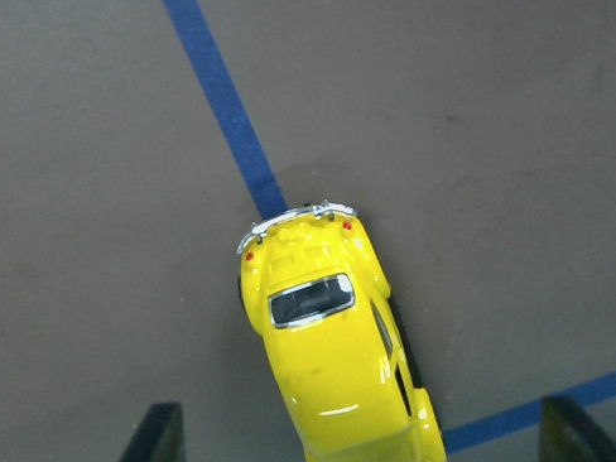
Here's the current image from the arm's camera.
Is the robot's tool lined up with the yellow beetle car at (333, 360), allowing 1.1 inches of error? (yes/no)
Yes.
